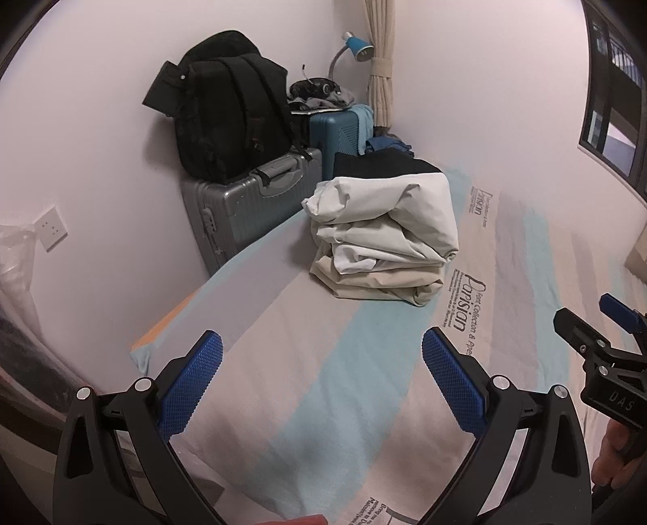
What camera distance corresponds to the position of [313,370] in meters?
0.385

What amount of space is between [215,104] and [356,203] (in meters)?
0.461

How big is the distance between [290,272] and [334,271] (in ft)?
0.403

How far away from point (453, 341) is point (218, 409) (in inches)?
17.24

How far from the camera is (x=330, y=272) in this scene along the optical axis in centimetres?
47.3

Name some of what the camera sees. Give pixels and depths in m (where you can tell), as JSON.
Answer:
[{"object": "tied curtain", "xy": [379, 72], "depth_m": 0.829}, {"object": "black backpack", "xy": [230, 108], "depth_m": 0.523}, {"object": "teal suitcase", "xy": [339, 129], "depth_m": 0.804}, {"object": "blue lamp", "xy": [358, 47]}, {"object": "silver suitcase", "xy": [246, 202], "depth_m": 0.644}, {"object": "striped bed sheet", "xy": [324, 383], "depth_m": 0.368}]

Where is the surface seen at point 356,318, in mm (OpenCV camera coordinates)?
(67, 102, 466)

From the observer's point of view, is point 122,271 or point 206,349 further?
point 122,271

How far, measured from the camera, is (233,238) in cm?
66.3

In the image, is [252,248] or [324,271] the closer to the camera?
[324,271]

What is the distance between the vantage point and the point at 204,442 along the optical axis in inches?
10.89

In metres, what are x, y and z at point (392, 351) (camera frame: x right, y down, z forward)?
(0.127, 0.153, 0.412)

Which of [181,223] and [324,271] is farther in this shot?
[181,223]

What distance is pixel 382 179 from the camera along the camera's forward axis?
389mm

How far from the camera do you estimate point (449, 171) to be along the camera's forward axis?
99.2cm

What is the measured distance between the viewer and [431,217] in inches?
15.11

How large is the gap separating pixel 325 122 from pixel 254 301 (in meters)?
0.656

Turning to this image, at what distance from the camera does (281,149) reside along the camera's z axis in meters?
0.712
